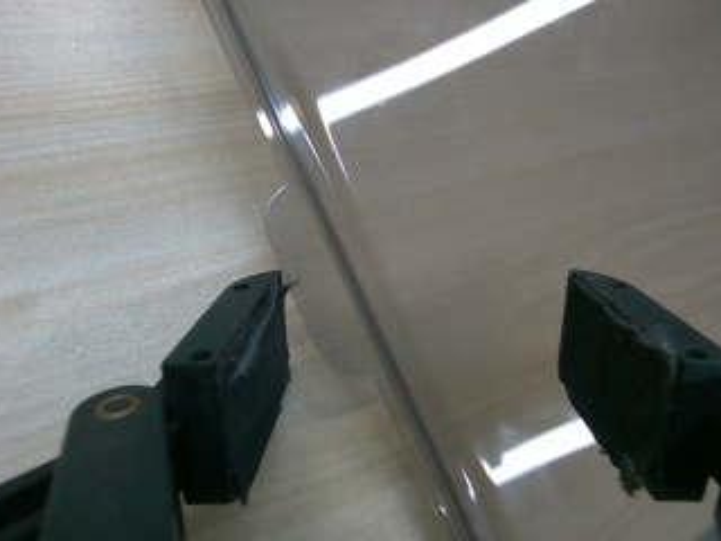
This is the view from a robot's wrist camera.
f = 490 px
1. Find the depth of point (266,307). Give it in metres. Leave out the unit.
0.084
2. depth from camera for point (262,77)
Give it in metres. Leave out the unit.
0.128
3. Tell me the distance from the viewpoint to point (677,463). Give it in metres. Leave out the unit.
0.063
4. What is the direct line distance between point (266,307) and point (677,463)? Give it in metres. Leave out the unit.
0.065
5. Give me the direct distance from point (413,267) to point (262,77). Give it in metres. Leave out the unit.
0.063
6. What's the camera's distance to point (363,68)? Give it in metres. Leave out the unit.
0.141
7. How far is point (350,174) located from point (363,68)? Give it in metres. Leave out the unit.
0.037
